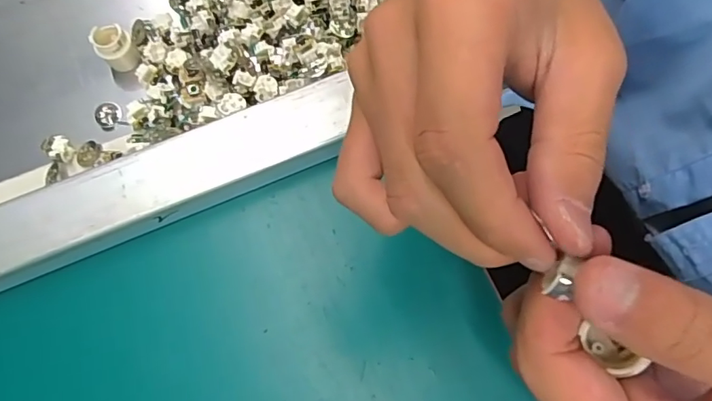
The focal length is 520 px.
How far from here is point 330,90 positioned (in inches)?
11.28

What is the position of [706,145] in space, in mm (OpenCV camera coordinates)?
(189, -30, 280)

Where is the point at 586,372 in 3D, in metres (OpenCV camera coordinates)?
(0.064, 0.048, 0.146)

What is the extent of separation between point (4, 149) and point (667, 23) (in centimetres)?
38.6

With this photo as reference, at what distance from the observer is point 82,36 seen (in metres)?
0.328

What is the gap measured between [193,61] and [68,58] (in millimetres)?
89

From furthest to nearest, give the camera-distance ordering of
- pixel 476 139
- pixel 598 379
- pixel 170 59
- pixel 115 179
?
pixel 170 59, pixel 115 179, pixel 598 379, pixel 476 139

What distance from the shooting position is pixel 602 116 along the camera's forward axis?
0.469 feet

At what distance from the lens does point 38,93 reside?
31.9 centimetres

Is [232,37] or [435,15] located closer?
[435,15]

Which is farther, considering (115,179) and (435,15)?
(115,179)

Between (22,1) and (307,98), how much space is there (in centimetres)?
20.9

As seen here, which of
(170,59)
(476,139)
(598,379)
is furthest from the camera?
(170,59)

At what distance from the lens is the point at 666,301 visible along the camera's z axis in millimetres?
131

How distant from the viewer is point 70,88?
32.1 cm

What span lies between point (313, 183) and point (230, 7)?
0.403 ft

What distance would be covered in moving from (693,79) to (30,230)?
36.2 cm

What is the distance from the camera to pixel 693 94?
11.22 inches

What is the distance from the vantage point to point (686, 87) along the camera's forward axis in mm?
291

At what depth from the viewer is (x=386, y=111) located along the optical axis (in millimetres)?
144

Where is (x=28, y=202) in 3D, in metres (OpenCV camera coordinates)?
(-0.170, 0.001, 0.273)

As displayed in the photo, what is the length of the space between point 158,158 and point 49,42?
0.419 ft

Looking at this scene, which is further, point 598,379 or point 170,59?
point 170,59
